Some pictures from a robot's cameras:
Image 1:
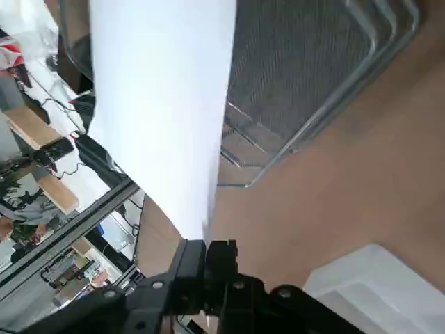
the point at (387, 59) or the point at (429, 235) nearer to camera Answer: The point at (387, 59).
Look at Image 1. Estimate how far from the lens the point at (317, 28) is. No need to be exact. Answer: About 21 centimeters.
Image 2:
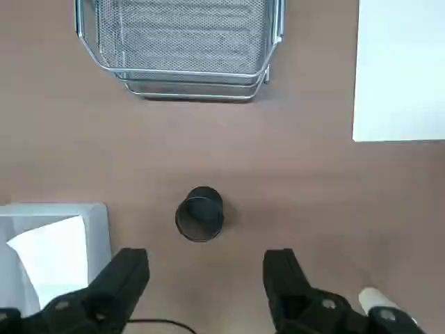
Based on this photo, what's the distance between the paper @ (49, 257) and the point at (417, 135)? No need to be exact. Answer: About 86 centimeters.
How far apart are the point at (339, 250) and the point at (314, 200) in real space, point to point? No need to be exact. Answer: About 13 centimeters.
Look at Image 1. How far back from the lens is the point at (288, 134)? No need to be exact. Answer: About 30 centimeters.
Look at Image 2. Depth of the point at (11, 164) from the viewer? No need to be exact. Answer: About 58 centimeters.
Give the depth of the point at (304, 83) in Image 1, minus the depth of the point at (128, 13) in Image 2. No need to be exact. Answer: -25 centimeters.
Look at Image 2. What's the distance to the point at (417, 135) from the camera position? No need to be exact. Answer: About 56 centimeters.
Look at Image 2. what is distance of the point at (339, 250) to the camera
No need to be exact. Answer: About 61 centimeters.
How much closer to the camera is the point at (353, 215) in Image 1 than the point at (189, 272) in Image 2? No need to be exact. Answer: 11 centimeters.
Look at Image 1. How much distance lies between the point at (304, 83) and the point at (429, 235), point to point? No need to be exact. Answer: About 38 centimeters.
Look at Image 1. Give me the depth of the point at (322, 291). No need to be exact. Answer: About 54 centimeters.
